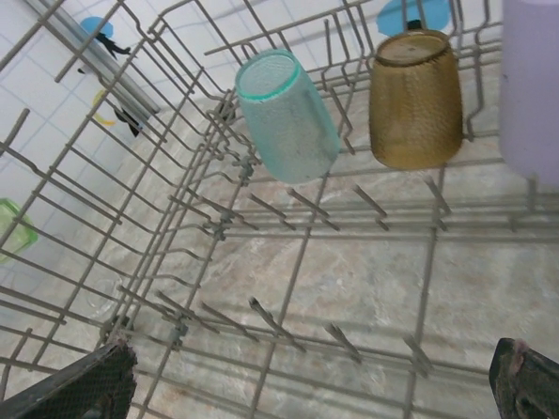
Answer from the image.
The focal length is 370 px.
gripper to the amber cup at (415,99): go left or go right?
Easy: right.
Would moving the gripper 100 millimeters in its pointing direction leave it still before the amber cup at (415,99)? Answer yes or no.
yes
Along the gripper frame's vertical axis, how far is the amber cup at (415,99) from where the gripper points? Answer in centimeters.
The gripper's vertical error to the amber cup at (415,99), expressed in its own frame, is 4.2 centimeters up.
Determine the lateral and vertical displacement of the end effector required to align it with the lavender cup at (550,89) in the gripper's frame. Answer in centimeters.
Move the gripper 12.1 centimeters to the right and 5.4 centimeters up.
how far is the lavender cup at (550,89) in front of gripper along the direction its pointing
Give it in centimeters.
Around 12.7 centimeters to go.
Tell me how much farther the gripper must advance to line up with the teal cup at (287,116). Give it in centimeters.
Around 22.5 centimeters to go.
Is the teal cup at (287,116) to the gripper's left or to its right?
From what I can see, left.
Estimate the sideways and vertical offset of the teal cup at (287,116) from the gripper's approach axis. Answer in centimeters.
To line the gripper up with the teal cup at (287,116) in its own frame, it should move 1.8 centimeters to the left and 2.4 centimeters up.
